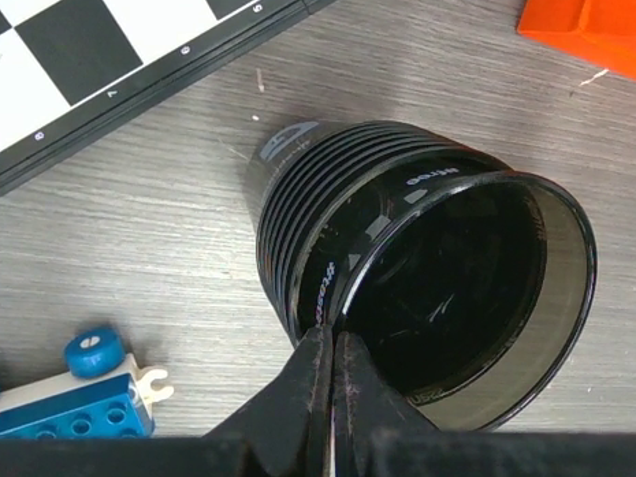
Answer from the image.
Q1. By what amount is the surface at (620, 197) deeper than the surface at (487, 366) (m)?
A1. 0.16 m

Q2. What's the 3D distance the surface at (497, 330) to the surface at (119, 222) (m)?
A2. 0.19 m

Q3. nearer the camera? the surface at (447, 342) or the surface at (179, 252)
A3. the surface at (447, 342)

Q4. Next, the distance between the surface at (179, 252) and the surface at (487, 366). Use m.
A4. 0.17 m

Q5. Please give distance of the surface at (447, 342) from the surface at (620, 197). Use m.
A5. 0.21 m

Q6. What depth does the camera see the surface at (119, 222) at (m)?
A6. 0.29 m

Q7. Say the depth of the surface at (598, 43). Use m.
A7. 0.26 m

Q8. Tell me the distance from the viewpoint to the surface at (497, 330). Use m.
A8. 0.20 m

